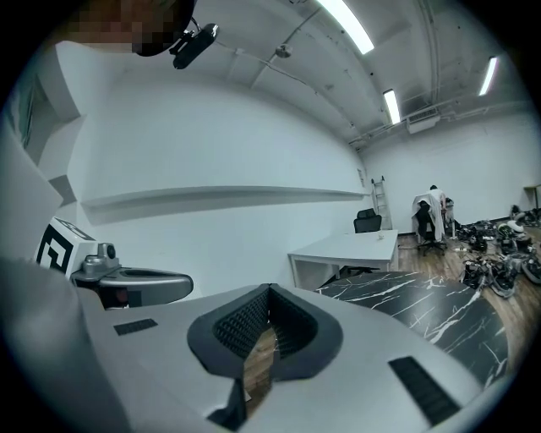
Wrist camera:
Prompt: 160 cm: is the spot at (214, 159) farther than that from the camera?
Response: no

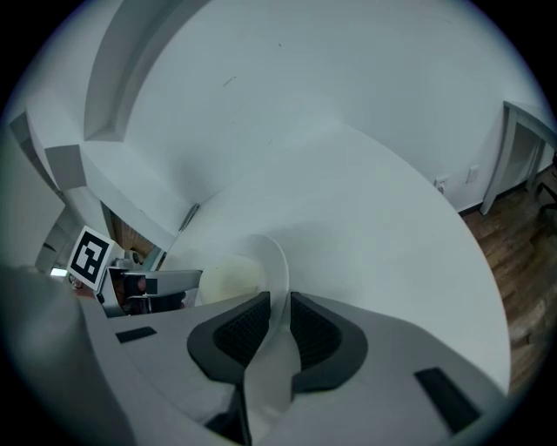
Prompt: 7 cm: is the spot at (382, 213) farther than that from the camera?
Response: yes

